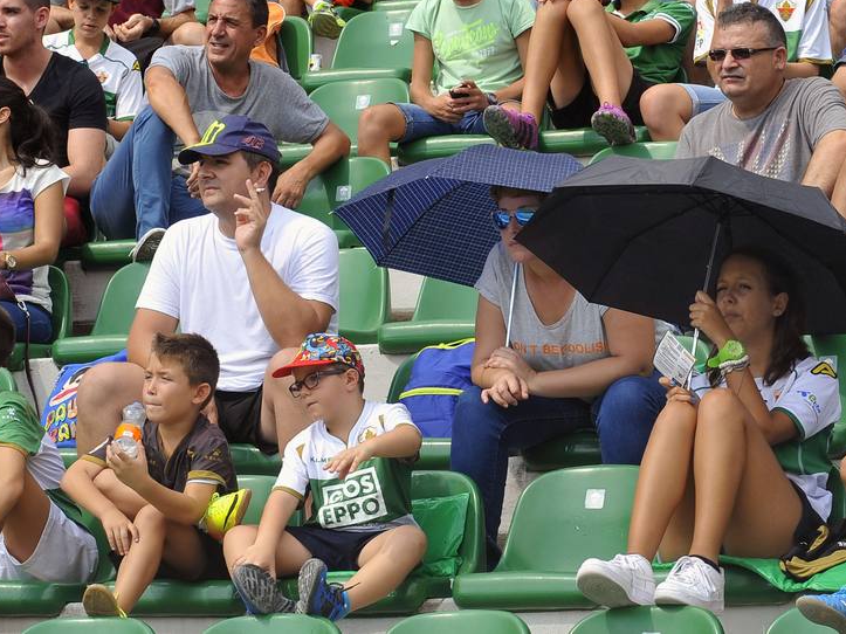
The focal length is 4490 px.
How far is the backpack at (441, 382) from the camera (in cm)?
1122.7
